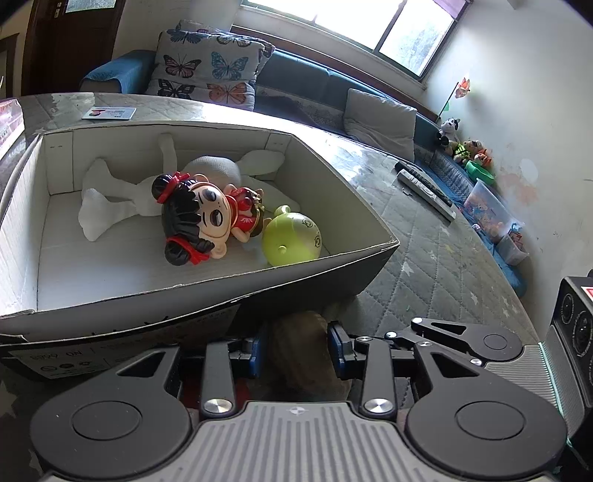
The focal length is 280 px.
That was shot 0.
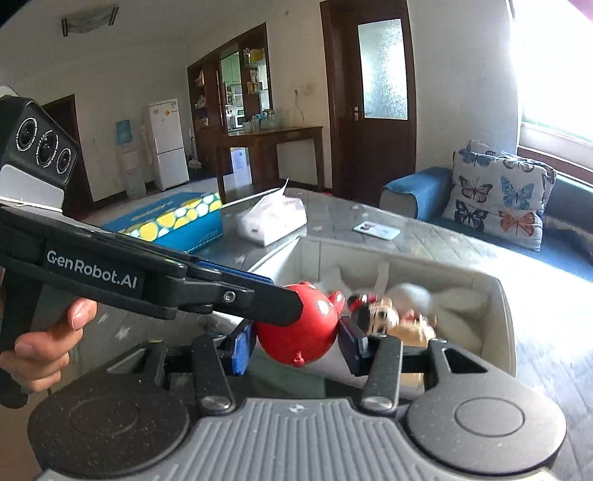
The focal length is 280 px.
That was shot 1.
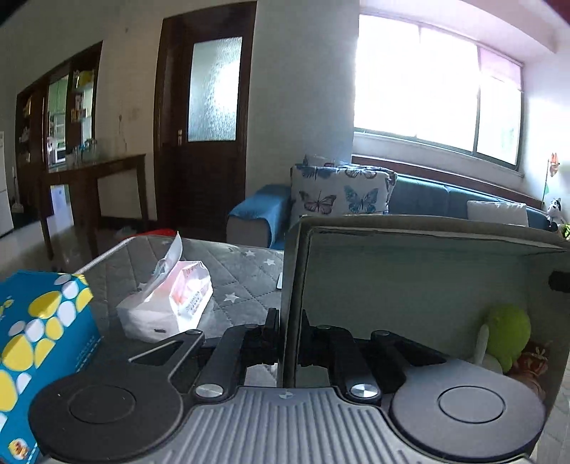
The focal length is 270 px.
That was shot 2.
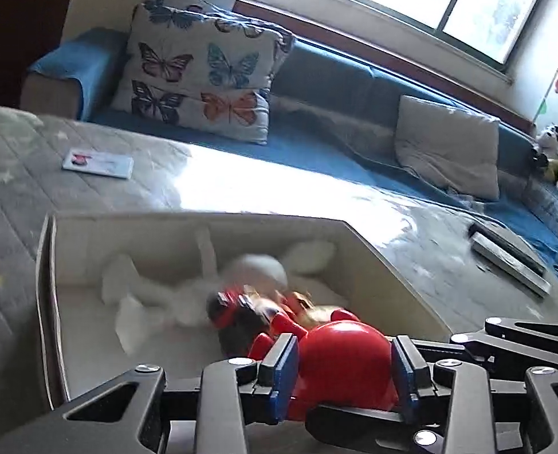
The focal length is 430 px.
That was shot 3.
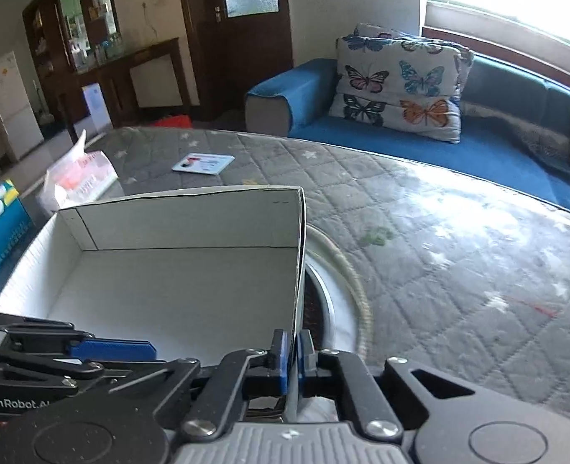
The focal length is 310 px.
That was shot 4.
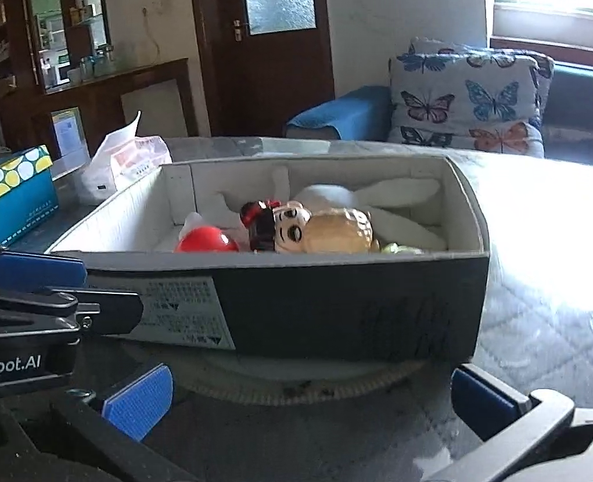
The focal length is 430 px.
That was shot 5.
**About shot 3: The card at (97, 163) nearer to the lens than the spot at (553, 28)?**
Yes

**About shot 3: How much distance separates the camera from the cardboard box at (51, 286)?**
0.224 m

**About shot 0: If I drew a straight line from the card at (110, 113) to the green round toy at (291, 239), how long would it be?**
0.378 m

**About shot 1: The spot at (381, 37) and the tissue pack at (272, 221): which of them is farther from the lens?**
The spot at (381, 37)

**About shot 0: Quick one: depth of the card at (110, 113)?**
0.312 m

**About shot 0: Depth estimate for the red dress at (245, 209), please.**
0.212 m

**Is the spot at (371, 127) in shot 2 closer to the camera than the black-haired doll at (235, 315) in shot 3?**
No

